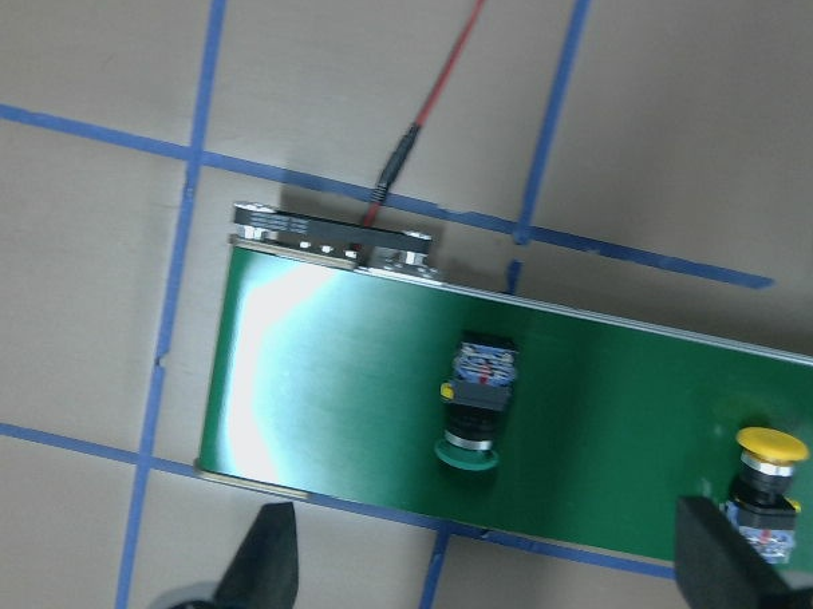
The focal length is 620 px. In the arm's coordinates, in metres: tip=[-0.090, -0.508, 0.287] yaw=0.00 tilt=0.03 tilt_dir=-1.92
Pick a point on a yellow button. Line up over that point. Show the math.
Yellow button: pixel (772, 445)
Spot straight below the gripper: (458, 330)
Offset right in the picture ≈ 0.188 m
Offset up in the picture ≈ -0.072 m
Picture right, in the arm's axes = (cos(yaw), sin(yaw)) = (cos(0.00), sin(0.00)) = (1.000, 0.000)
Picture up, in the arm's axes = (-sin(yaw), cos(yaw)) = (0.000, 1.000)
Move = offset right × picture right + offset up × picture up = 0.188 × (1.000, 0.000) + (-0.072) × (0.000, 1.000) = (0.188, -0.072) m
New position = tip + move = (-0.090, -0.508) + (0.188, -0.072) = (0.098, -0.580) m
Distance to move = √(0.188² + (-0.072)²) = 0.201 m
Lined up to begin with (within 0.02 m)? 0.201 ≥ 0.02, so no
